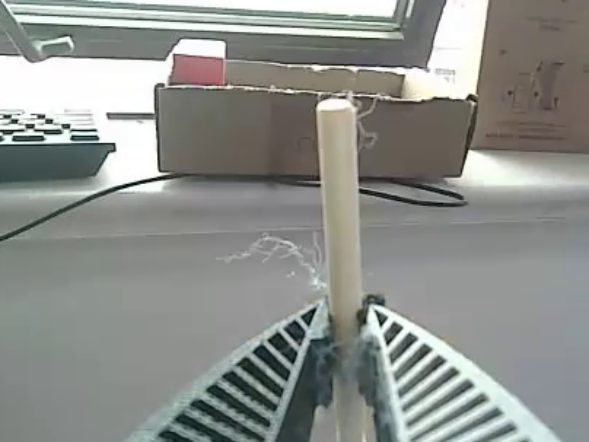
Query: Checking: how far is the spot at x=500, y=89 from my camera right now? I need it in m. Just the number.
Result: 0.463
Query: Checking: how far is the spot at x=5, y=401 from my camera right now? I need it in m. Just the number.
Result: 0.443
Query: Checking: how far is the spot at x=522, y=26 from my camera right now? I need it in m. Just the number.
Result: 0.445
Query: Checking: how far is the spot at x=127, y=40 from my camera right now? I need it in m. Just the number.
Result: 0.717
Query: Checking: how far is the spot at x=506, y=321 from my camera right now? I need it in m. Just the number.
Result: 0.497
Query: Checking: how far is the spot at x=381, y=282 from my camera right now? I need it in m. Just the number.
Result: 0.466
